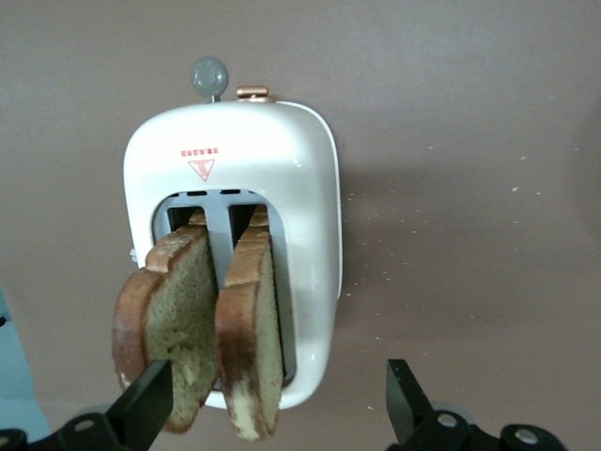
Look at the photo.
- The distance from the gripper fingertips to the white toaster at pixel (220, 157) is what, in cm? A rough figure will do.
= 12
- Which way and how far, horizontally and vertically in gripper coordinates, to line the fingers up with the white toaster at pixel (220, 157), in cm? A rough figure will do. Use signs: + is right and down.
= (-4, -10)
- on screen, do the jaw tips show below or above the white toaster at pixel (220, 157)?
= below
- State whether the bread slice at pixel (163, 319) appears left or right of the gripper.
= left
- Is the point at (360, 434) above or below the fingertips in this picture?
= below
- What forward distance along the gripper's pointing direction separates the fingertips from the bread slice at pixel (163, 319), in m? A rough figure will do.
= 0.03
